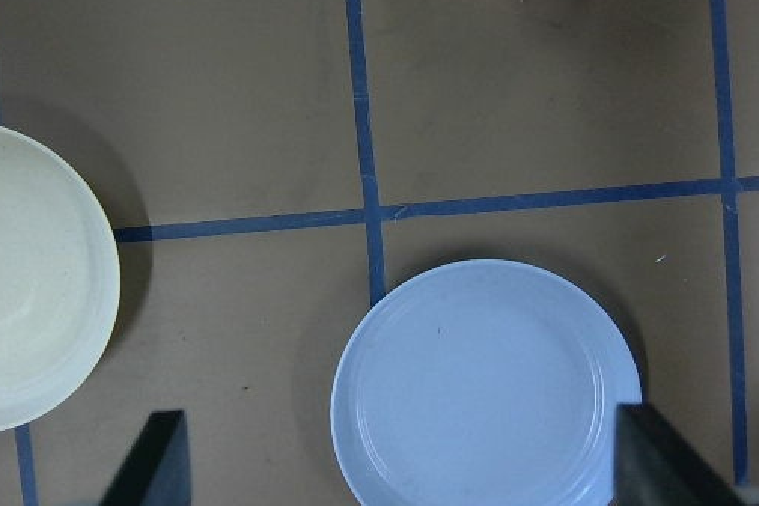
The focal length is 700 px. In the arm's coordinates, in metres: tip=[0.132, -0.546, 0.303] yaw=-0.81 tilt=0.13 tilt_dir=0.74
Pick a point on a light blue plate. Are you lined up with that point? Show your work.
Light blue plate: pixel (485, 398)
Going straight down, the gripper lands at: (364, 263)
Error right in the image ≈ 0.080 m
Error up in the image ≈ -0.093 m
Image right, in the arm's axes = (cos(yaw), sin(yaw)) = (cos(-0.81), sin(-0.81)) = (0.689, -0.724)
Image up, in the arm's axes = (-sin(yaw), cos(yaw)) = (0.724, 0.689)
Move = error right · image right + error up · image up = 0.080 · (0.689, -0.724) + (-0.093) · (0.724, 0.689) = (-0.012, -0.122) m
Target = tip + move = (0.132, -0.546) + (-0.012, -0.122) = (0.120, -0.668) m
Length of the move = √((-0.012)² + (-0.122)²) = 0.123 m
Lined up (within 0.02 m)? 0.123 ≥ 0.02, so no
